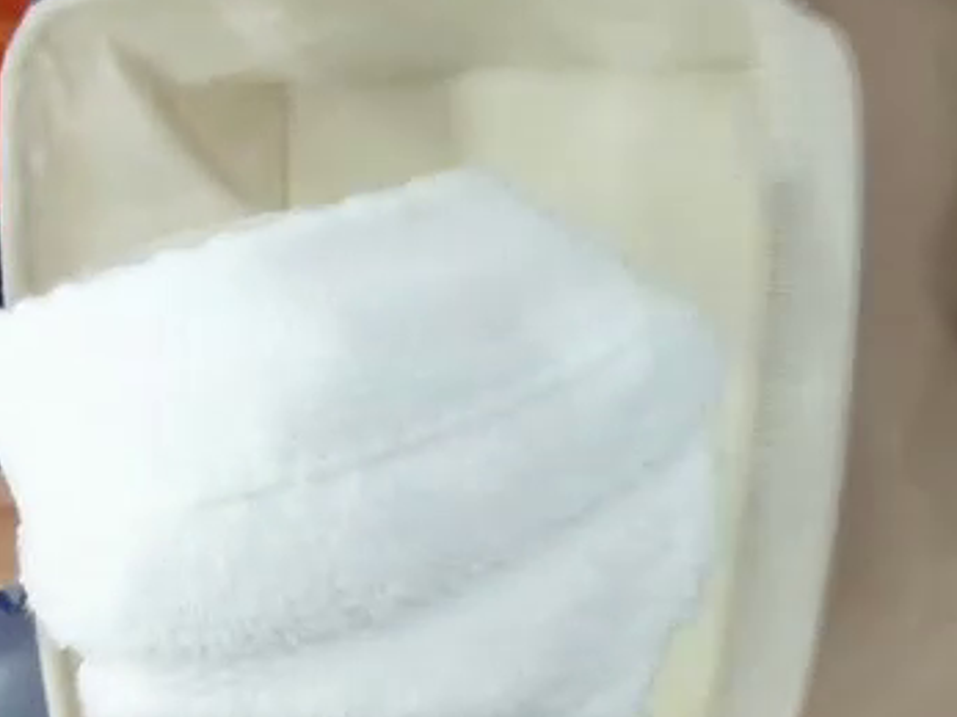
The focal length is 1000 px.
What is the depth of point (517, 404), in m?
0.085
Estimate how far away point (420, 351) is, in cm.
8.3
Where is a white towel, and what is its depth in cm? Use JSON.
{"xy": [348, 569], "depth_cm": 8.1}
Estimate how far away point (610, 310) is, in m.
0.091
